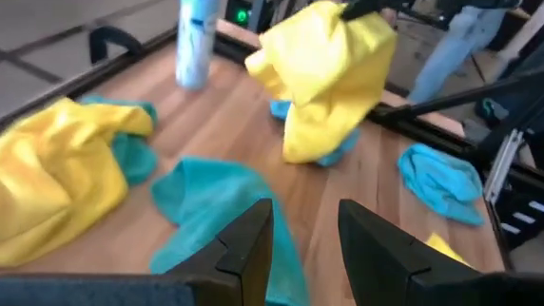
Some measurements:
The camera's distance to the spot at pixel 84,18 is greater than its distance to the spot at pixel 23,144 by 197.1 centimeters.
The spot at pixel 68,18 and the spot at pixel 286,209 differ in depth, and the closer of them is the spot at pixel 286,209.
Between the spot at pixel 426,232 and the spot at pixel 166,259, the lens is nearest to the spot at pixel 166,259.
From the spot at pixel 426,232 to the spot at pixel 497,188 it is 24.6 centimeters.
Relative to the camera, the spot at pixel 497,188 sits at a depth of 60.3 centimeters.
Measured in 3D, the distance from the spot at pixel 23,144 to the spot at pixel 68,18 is 245.2 centimeters.
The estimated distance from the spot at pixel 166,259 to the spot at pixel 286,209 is 18.8 centimeters.
